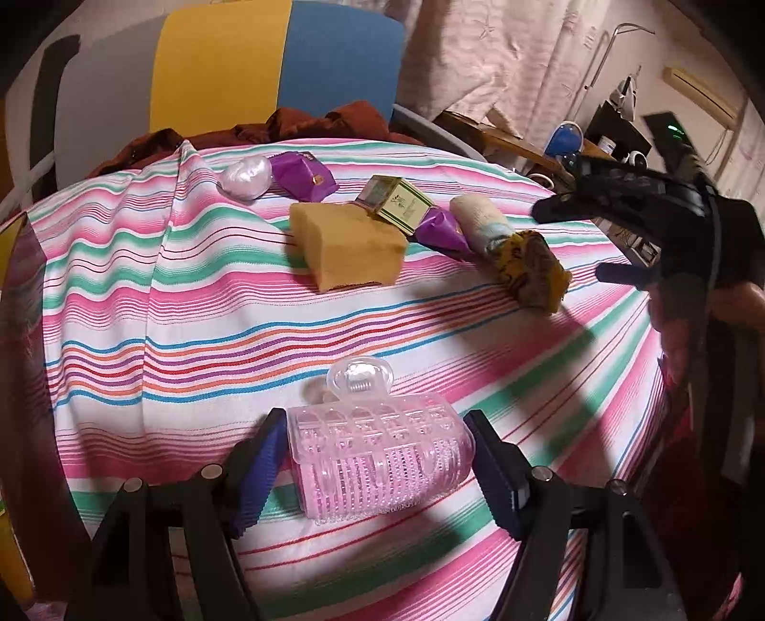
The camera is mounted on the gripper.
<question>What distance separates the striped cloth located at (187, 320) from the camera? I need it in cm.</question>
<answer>~13.4 cm.</answer>
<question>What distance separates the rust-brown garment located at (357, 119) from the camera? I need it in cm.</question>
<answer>~36.6 cm.</answer>
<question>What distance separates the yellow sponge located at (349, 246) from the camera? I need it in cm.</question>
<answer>~15.8 cm.</answer>
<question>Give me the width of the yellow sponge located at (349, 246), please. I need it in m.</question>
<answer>~0.065 m.</answer>
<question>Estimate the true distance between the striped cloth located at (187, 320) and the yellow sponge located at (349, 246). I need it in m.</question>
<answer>~0.098 m.</answer>
